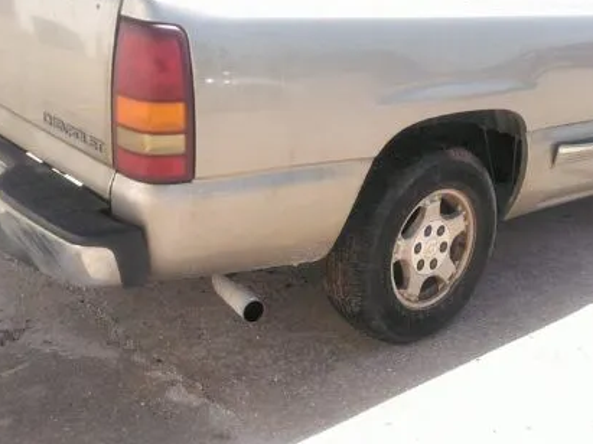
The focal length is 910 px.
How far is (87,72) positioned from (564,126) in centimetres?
191

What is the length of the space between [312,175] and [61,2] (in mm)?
901

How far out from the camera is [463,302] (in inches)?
141

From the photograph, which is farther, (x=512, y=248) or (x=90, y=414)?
(x=512, y=248)

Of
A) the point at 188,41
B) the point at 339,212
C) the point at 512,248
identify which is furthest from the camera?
the point at 512,248

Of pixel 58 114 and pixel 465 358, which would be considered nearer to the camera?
pixel 58 114

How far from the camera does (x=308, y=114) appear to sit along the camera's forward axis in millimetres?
2678

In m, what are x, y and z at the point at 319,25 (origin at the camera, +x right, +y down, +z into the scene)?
(0.07, -0.58, 2.64)

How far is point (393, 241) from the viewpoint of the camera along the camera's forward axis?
10.4ft

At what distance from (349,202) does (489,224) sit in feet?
2.61

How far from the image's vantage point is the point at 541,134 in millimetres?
3462

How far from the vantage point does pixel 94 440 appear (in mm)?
2887

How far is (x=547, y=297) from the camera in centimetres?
397

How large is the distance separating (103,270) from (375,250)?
3.30 feet

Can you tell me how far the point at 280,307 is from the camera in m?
3.76

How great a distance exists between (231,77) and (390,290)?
44.4 inches

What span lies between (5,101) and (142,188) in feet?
2.72

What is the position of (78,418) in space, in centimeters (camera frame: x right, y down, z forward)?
(-69, 62, 298)

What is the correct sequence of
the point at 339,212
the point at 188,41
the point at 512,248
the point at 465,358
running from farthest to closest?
the point at 512,248 → the point at 465,358 → the point at 339,212 → the point at 188,41

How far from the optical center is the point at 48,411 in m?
3.01

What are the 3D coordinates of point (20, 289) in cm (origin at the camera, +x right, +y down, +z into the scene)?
(-110, 26, 376)

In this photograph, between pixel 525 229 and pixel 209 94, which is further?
pixel 525 229

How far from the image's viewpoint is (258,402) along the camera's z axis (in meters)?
3.12
